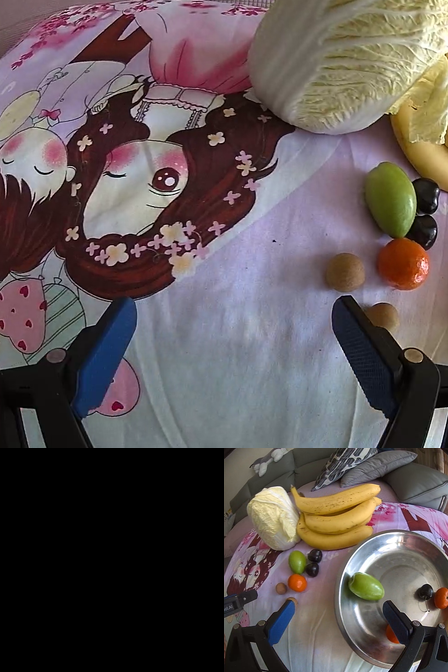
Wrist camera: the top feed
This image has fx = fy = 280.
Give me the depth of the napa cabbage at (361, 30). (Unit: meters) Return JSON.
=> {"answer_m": 0.098}
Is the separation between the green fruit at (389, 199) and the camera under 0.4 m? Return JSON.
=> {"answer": true}
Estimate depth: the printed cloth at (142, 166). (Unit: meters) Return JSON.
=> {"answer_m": 0.202}
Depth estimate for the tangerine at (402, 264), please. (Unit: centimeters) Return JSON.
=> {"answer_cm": 15.1}
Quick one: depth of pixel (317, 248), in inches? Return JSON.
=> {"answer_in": 7.1}
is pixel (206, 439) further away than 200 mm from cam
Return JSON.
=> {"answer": false}
